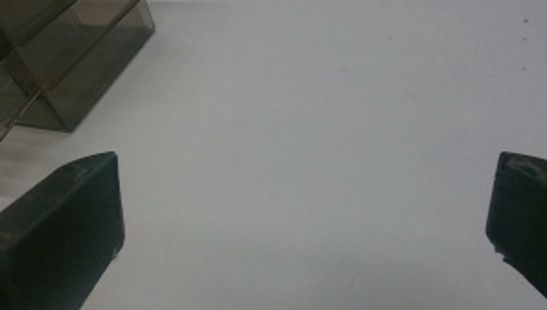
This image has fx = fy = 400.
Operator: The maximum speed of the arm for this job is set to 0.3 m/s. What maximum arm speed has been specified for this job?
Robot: 0.3 m/s.
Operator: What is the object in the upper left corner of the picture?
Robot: A translucent, brownish compartmented container.
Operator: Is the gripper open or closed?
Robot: The gripper is open.
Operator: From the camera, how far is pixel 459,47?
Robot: Approx. 0.281 m
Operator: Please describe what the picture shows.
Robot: The picture shows a plain, pale surface viewed between two dark gripper fingers, with part of a translucent, brownish container at the upper left.
